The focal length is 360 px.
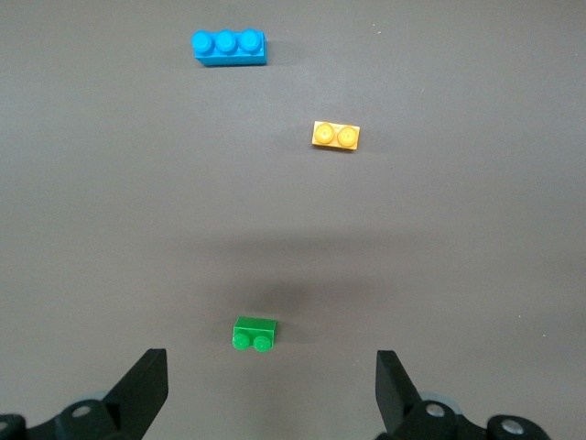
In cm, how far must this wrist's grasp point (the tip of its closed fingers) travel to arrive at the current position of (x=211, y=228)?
41.4

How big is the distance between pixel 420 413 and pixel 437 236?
1.567 feet

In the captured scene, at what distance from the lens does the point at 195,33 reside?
19.81 inches

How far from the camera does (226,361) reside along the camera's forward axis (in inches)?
23.51

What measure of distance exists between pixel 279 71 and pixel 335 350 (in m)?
0.44

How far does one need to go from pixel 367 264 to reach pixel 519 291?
0.24 metres

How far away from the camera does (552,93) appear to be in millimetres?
501

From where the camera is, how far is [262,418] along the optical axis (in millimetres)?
615

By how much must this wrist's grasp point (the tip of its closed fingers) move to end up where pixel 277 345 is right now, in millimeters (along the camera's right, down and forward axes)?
(-19, 138, 424)

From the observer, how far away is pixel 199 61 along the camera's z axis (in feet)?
1.68

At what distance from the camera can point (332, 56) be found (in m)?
0.50

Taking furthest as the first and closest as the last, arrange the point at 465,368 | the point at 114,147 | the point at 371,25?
the point at 465,368 → the point at 114,147 → the point at 371,25

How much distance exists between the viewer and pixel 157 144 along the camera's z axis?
0.54 meters

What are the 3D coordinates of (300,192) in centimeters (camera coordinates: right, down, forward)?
(0.7, -4.7, 54.1)

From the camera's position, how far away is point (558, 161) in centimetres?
51.7

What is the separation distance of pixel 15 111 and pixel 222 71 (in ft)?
1.06

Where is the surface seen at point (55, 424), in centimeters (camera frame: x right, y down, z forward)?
(-7.0, 5.9, 10.3)

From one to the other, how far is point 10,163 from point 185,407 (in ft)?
1.61

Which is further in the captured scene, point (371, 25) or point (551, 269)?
point (551, 269)

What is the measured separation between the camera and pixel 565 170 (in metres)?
0.52

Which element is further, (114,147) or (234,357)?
(234,357)

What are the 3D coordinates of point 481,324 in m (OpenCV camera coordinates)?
(0.299, 0.163, 0.568)

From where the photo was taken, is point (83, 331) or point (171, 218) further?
point (83, 331)

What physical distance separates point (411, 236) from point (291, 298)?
212 mm

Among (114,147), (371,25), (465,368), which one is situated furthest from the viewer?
(465,368)

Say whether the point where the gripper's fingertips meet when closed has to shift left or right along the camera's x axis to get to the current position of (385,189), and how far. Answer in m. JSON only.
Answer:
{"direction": "right", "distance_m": 0.145}

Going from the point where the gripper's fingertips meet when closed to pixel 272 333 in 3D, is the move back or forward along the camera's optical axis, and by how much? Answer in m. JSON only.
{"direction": "forward", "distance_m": 0.384}
